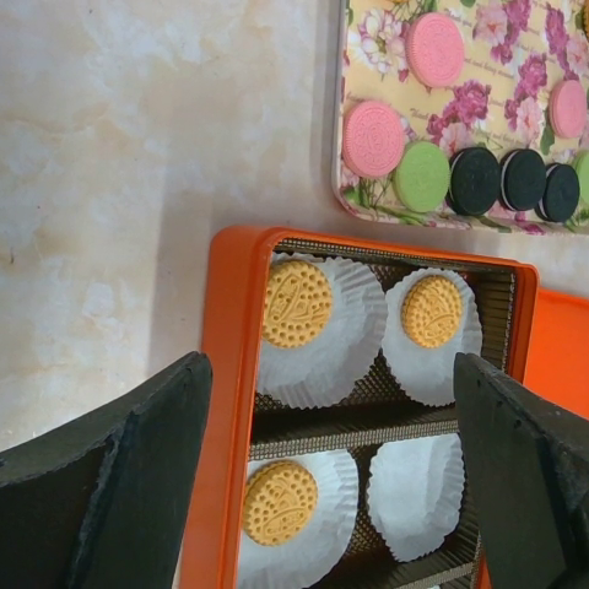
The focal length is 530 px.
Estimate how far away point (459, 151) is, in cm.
35.7
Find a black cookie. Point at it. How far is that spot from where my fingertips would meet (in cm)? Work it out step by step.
Where the fingertips would meet: at (330, 363), depth ~ 14.9 cm
Black cookie: at (475, 190), depth ~ 36.1 cm
Forward = object depth - fingertip depth = 36.1 - 14.9 = 21.2 cm
Right of the fingertips ~ 9.9 cm
Down from the fingertips ~ -9.0 cm
Distance = sqrt(forward**2 + right**2 + down**2) = sqrt(21.2**2 + 9.9**2 + (-9.0)**2) = 25.1 cm
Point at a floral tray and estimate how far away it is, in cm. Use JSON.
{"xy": [529, 49], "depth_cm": 38.9}
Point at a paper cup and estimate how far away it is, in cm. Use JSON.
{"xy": [290, 565], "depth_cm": 31.2}
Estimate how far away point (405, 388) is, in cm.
34.1
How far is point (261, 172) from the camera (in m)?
0.29
